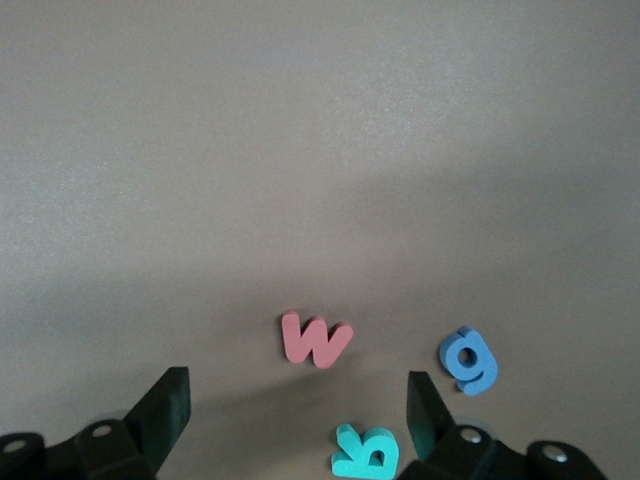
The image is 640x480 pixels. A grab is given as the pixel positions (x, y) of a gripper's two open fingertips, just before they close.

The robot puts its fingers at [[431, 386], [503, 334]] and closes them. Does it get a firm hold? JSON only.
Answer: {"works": true}

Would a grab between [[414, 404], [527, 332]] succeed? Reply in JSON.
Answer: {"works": true}

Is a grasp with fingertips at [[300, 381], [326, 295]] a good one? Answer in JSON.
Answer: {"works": true}

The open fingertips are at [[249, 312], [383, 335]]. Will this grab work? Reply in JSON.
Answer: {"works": true}

